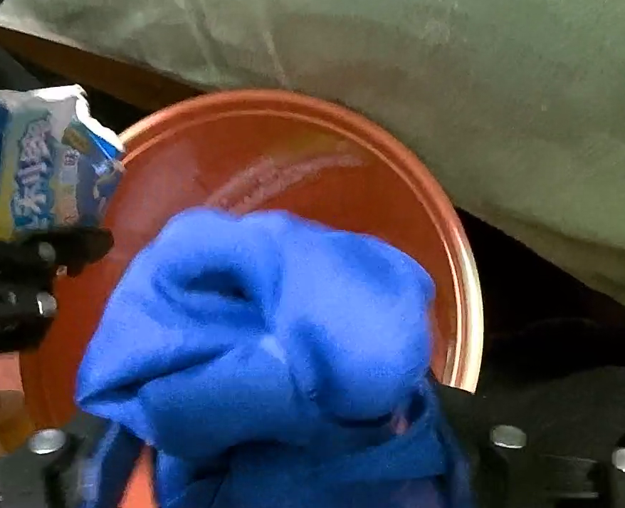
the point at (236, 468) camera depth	8.5 cm
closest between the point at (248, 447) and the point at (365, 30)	the point at (248, 447)
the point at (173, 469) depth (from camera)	8.7 cm
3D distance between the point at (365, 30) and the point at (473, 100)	3.7 cm
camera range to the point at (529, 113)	10.7 cm
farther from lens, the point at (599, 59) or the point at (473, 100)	the point at (473, 100)
